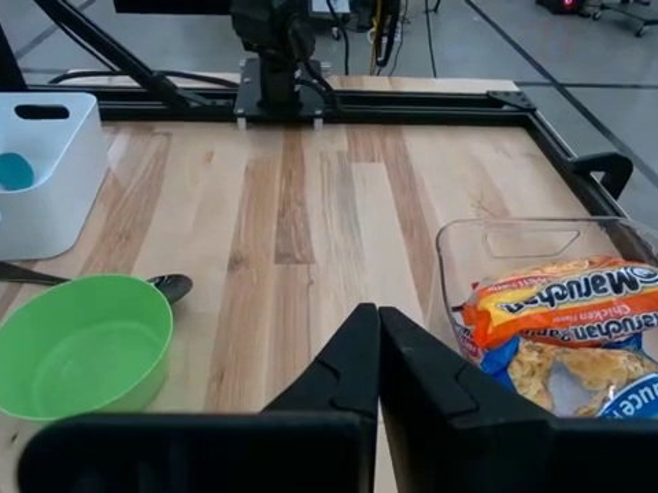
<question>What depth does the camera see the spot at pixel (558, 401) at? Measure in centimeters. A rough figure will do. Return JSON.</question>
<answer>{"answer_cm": 21}</answer>
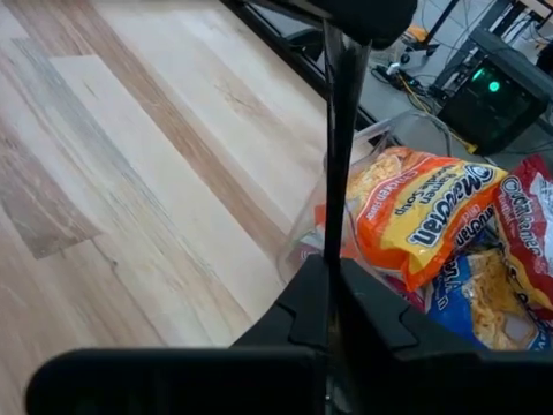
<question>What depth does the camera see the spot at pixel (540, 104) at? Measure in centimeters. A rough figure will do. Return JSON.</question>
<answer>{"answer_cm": 224}</answer>
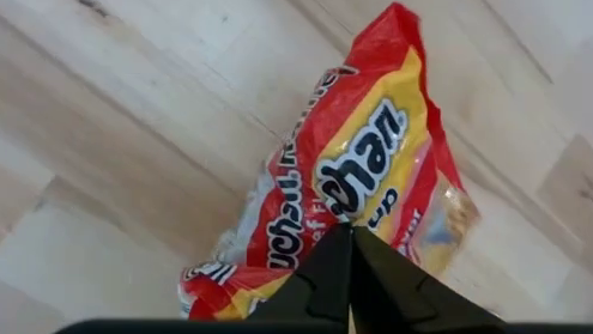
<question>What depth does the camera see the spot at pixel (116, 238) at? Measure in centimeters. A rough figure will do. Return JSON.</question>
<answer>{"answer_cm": 16}</answer>
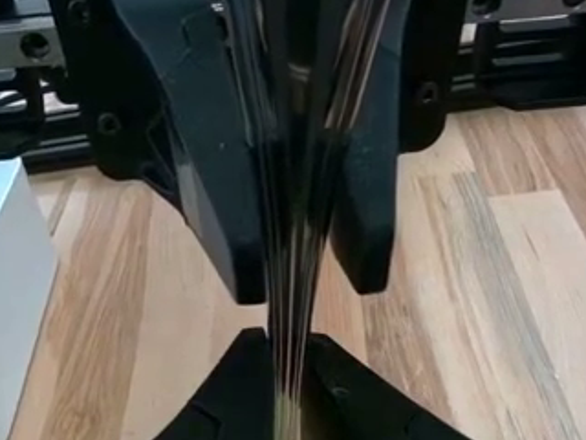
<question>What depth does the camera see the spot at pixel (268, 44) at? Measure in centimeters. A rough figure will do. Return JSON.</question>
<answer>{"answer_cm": 8}</answer>
